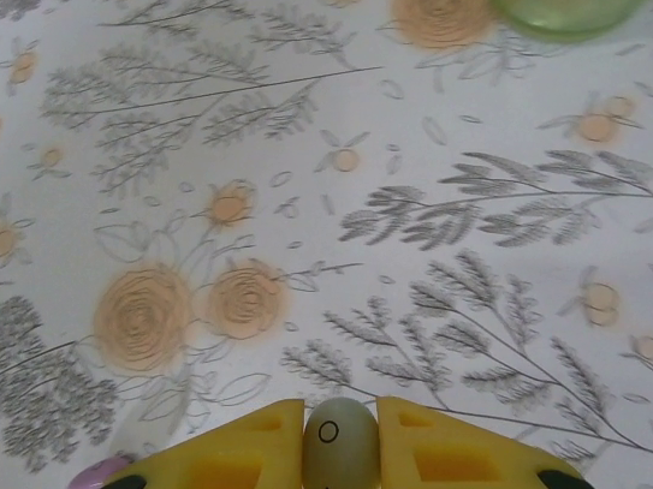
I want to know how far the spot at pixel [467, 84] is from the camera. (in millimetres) roughly 177 mm
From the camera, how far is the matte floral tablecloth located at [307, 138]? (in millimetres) roughly 185 mm
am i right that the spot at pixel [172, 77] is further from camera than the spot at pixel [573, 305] yes
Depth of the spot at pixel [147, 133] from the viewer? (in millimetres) roughly 202 mm
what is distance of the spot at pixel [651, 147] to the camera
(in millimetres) roughly 157 mm
